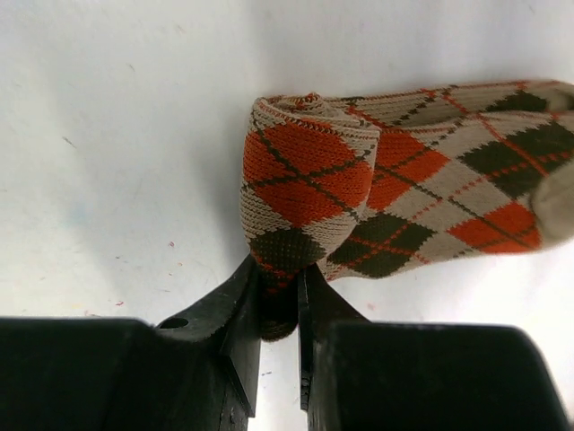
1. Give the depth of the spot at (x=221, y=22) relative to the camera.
I'd say 11.1 cm.
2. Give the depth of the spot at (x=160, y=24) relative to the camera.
I'd say 10.8 cm.
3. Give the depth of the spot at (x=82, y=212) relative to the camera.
I'd say 13.7 cm.
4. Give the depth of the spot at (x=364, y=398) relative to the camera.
I'd say 3.0 cm.
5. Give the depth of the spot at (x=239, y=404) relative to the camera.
I'd say 7.7 cm.
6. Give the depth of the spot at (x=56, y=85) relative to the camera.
I'd say 11.1 cm.
